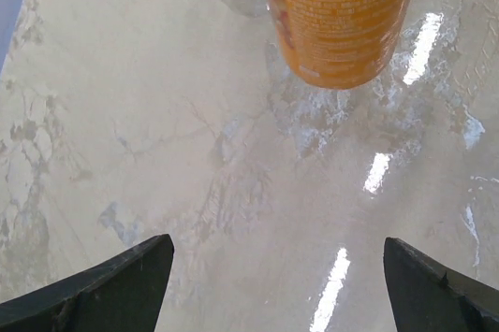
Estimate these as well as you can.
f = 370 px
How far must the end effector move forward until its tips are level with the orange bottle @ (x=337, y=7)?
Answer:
Around 0.056 metres.
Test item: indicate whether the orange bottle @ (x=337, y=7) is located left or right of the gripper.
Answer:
Right.
